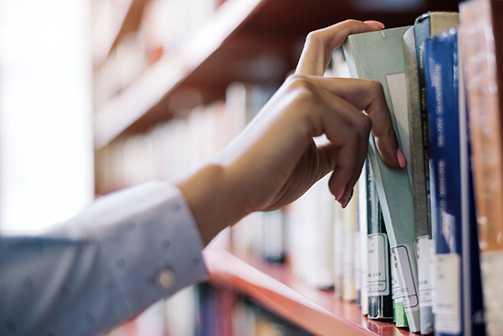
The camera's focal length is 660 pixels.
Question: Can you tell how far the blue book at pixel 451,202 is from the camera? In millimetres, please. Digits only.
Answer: 440

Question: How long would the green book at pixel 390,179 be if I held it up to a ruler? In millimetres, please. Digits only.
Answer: 235

